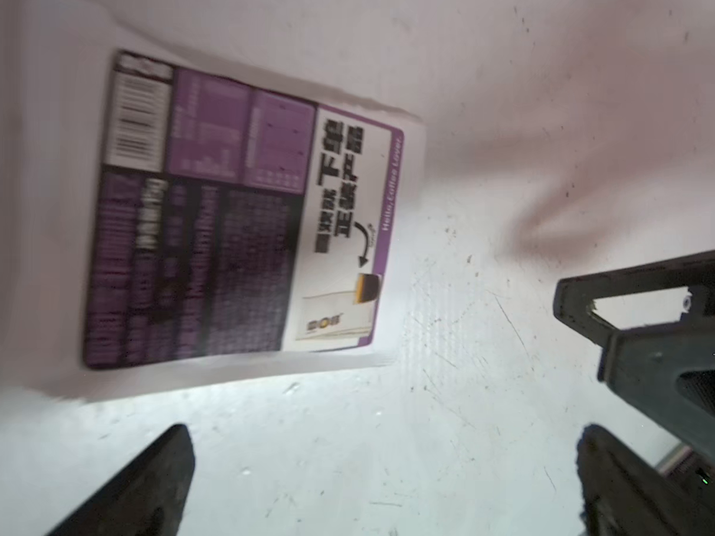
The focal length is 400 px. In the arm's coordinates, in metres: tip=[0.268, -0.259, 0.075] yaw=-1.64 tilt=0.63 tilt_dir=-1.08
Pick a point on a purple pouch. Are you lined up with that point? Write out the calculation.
Purple pouch: pixel (243, 220)
Spot straight below the gripper: (296, 349)
Offset right in the picture ≈ -0.017 m
Offset up in the picture ≈ 0.047 m
Picture right, in the arm's axes = (cos(yaw), sin(yaw)) = (cos(-1.64), sin(-1.64)) = (-0.069, -0.998)
Picture up, in the arm's axes = (-sin(yaw), cos(yaw)) = (0.998, -0.069)
Move = offset right · picture right + offset up · picture up = -0.017 · (-0.069, -0.998) + 0.047 · (0.998, -0.069) = (0.048, 0.014) m
New position = tip + move = (0.268, -0.259) + (0.048, 0.014) = (0.316, -0.245) m
Distance to move = √(0.048² + 0.014²) = 0.050 m
Lined up (within 0.02 m)? 0.050 ≥ 0.02, so no
